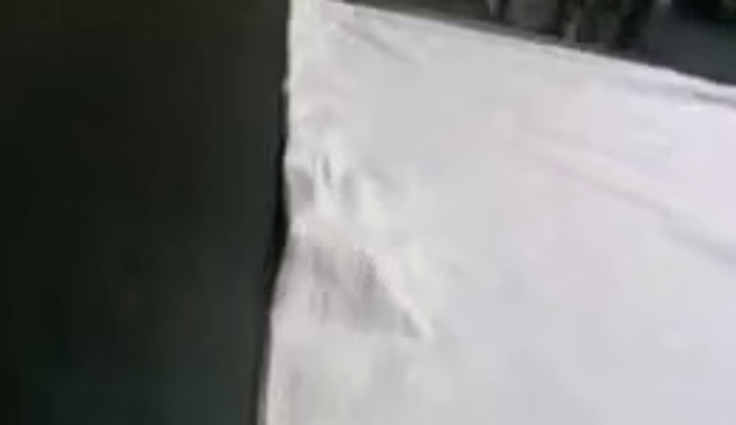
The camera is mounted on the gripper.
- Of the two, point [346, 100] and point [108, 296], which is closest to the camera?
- I'd say point [108, 296].
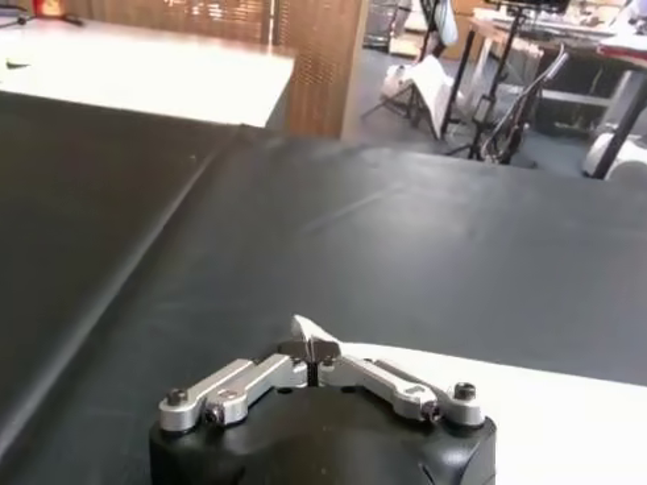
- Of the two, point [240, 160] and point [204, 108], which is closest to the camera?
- I'd say point [240, 160].
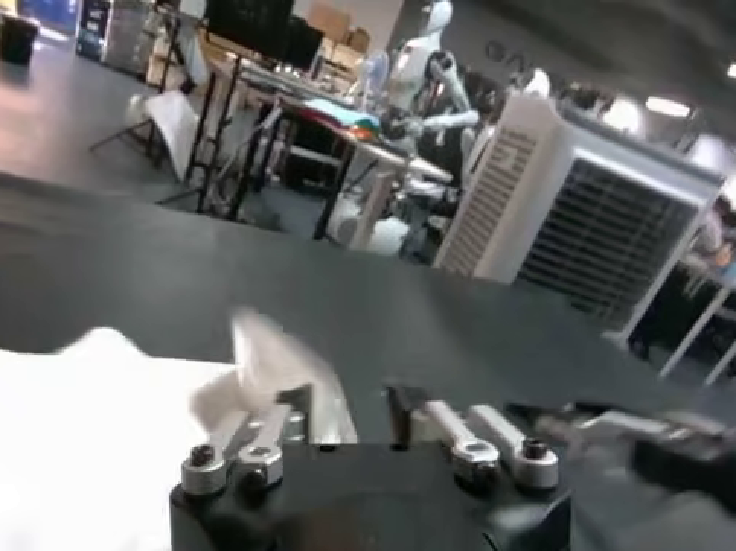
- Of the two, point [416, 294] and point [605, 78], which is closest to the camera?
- I'd say point [416, 294].
